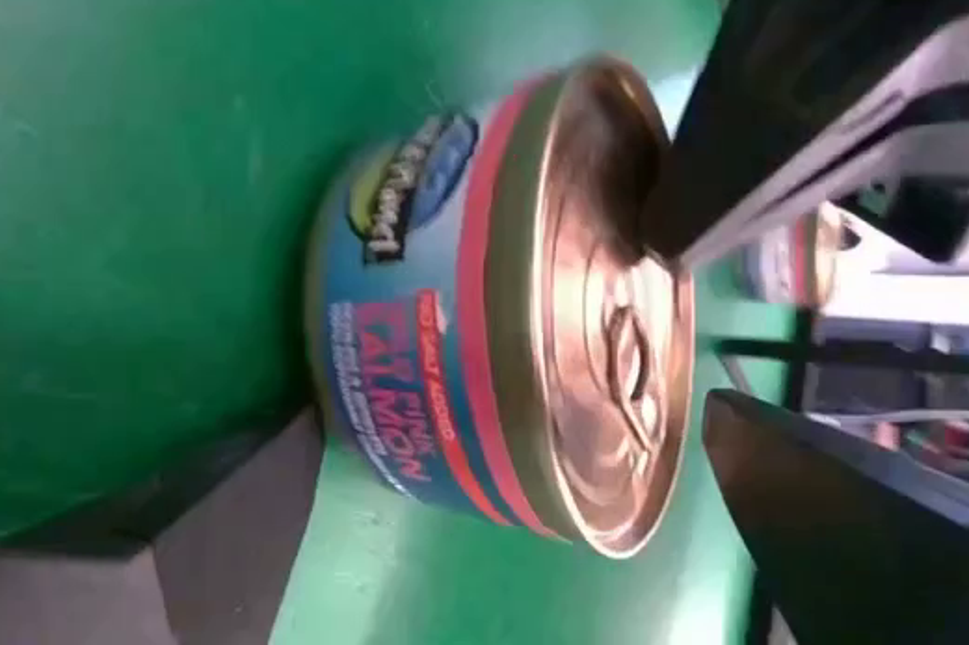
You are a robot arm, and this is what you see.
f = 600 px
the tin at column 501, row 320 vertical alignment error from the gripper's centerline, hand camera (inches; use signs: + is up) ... 1
